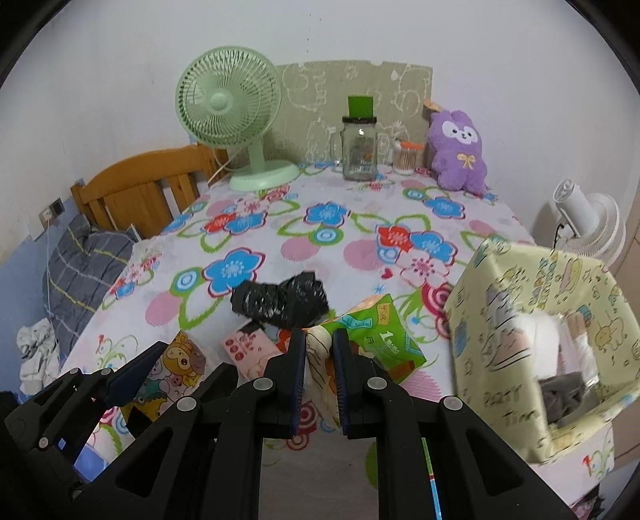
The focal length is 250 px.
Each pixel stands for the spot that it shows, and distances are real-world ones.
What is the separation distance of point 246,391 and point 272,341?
0.15 meters

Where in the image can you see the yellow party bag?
(531, 360)

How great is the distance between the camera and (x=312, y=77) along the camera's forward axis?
1.520 feet

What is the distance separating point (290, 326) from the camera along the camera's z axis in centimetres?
21.7

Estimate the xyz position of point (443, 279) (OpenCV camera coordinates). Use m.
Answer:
(0.150, 0.005, 0.271)

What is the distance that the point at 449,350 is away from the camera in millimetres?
202

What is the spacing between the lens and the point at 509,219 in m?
0.37

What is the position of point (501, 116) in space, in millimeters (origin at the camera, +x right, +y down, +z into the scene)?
(486, -420, 416)

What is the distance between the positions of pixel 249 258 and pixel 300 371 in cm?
25.9

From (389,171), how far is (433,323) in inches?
17.43

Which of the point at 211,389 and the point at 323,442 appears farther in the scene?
the point at 323,442

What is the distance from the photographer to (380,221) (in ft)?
1.22

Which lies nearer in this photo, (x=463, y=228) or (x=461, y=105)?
(x=463, y=228)

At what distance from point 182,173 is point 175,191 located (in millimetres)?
80

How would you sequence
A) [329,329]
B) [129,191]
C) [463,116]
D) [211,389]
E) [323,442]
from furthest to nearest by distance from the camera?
[129,191]
[463,116]
[323,442]
[329,329]
[211,389]

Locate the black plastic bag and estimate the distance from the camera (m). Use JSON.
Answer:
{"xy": [280, 300], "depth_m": 0.229}

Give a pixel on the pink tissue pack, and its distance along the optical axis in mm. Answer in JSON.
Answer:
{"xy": [244, 348], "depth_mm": 211}

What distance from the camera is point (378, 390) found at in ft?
0.25

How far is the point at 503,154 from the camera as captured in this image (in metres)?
0.48

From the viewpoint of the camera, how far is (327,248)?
33.0 cm

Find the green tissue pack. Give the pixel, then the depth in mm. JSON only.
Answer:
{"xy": [375, 336], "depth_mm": 135}
